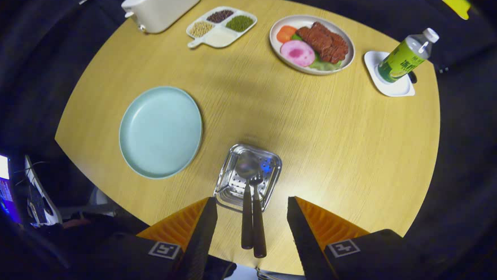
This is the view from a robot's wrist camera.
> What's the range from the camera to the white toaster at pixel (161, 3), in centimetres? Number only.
31.3
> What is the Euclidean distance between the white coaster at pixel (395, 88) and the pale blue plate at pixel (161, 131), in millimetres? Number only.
551
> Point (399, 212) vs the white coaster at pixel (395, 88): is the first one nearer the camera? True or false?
True.
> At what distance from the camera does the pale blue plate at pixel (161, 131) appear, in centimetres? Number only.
35.7
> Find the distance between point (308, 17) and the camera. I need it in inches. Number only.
14.2
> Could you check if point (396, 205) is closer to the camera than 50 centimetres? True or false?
True.
